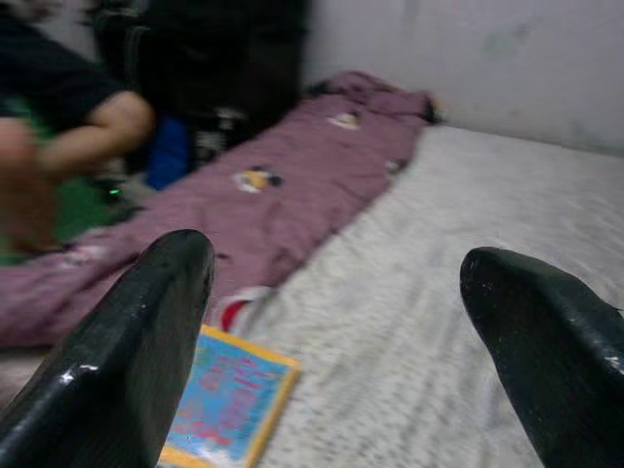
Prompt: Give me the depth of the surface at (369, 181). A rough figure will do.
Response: Seen from the camera, the surface at (369, 181) lies at a depth of 93 cm.

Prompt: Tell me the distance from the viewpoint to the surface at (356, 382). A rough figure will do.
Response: The estimated depth of the surface at (356, 382) from the camera is 49 cm.

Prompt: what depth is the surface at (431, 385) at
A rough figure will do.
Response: Measured from the camera, the surface at (431, 385) is 49 cm away.

